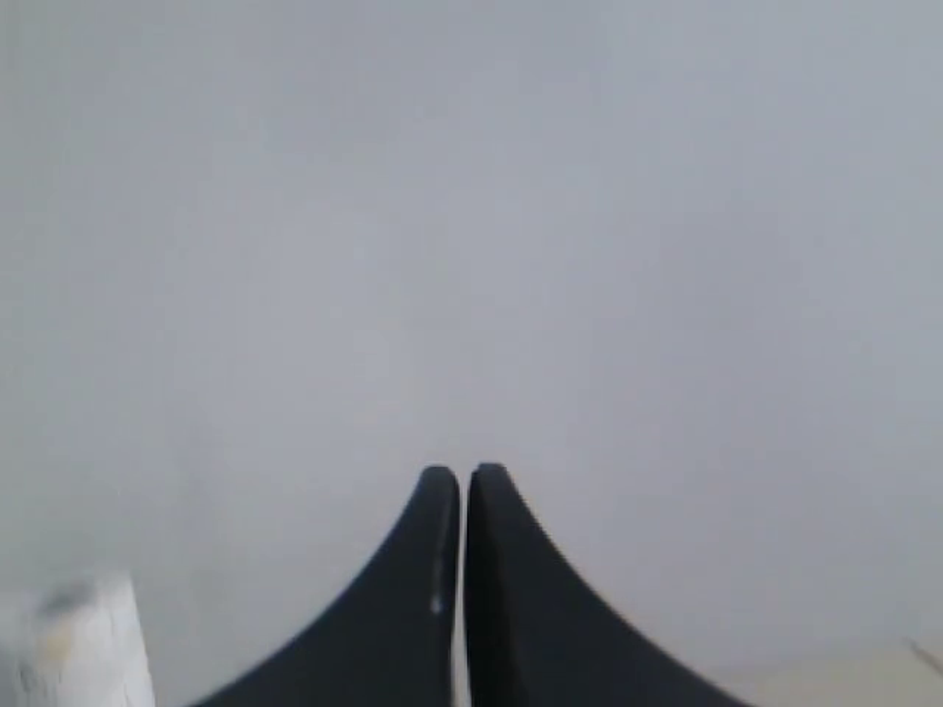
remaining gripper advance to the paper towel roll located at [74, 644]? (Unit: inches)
7.1
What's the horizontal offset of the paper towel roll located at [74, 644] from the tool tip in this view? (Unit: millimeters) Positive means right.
-190
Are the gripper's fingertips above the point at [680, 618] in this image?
yes
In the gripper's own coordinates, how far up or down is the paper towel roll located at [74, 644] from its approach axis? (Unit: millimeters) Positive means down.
200
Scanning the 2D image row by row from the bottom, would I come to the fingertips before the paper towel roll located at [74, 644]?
no
